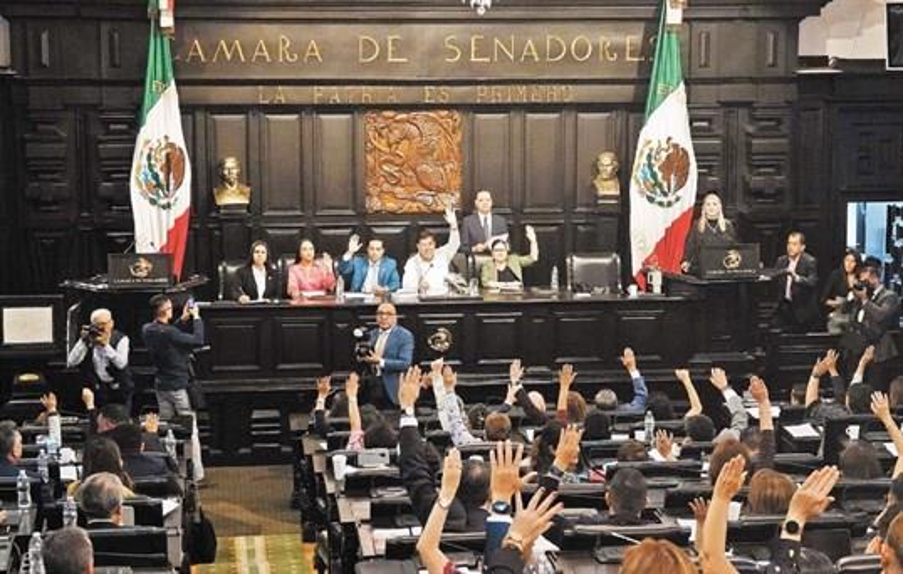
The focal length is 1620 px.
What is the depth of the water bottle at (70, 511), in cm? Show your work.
Edge pixels: (69, 496), (70, 526)
True size ~ 15.6 cm
Apparent size = sqrt((70 - 69)**2 + (526 - 496)**2) = 30 px
Distance = focal length * true size / apparent size = 1620 * 15.6 / 30 = 842.4 cm
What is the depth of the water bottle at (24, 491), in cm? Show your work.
Edge pixels: (22, 469), (24, 508)
True size ~ 22.4 cm
Apparent size = sqrt((24 - 22)**2 + (508 - 469)**2) = 39 px
Distance = focal length * true size / apparent size = 1620 * 22.4 / 39 = 930.5 cm
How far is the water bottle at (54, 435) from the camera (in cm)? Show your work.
Edge pixels: (54, 412), (54, 454)
True size ~ 28.6 cm
Apparent size = 454 - 412 = 42 px
Distance = focal length * true size / apparent size = 1620 * 28.6 / 42 = 1103.1 cm
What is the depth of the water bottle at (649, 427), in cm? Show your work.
Edge pixels: (649, 410), (649, 443)
True size ~ 23.7 cm
Apparent size = 443 - 410 = 33 px
Distance = focal length * true size / apparent size = 1620 * 23.7 / 33 = 1163.5 cm
